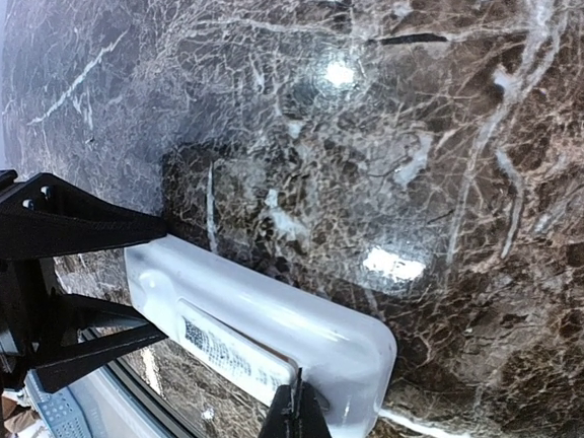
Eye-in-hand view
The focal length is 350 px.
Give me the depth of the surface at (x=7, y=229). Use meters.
approximately 0.101 m
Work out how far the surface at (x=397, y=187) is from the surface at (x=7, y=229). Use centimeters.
approximately 13.6 cm
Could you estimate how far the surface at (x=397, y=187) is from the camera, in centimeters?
approximately 8.7 cm
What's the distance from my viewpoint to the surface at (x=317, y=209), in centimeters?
approximately 10.4 cm
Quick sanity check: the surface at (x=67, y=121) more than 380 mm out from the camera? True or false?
false
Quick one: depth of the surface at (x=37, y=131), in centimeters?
approximately 28.8 cm
